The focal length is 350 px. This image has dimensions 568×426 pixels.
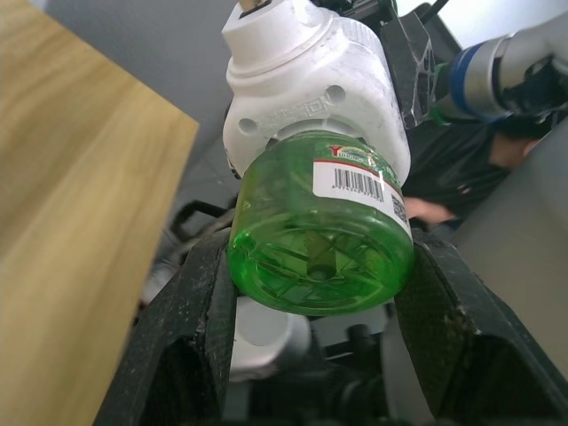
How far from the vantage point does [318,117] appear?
0.093 m

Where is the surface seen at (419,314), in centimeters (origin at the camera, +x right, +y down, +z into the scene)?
(2.9, 2.2, 7.4)

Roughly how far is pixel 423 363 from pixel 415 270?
0.019 metres

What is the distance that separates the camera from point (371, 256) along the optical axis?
2.93 inches

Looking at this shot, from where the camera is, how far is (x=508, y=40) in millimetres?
270

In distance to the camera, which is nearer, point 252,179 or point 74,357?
point 252,179

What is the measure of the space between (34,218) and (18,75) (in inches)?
7.08

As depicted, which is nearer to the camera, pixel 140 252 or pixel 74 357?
pixel 74 357

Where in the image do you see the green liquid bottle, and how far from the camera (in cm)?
[321,232], 6.9 cm

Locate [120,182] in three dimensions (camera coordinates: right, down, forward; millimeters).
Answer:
(-171, -31, 358)

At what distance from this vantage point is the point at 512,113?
10.90 inches

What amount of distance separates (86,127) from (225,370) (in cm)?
38.2

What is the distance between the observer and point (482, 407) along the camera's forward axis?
6.2 centimetres

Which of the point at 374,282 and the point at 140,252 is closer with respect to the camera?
the point at 374,282

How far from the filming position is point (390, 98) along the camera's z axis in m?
0.096

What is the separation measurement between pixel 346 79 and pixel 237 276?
55 millimetres

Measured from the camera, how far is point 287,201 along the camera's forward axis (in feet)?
0.227

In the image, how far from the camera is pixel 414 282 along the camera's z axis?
0.077 m
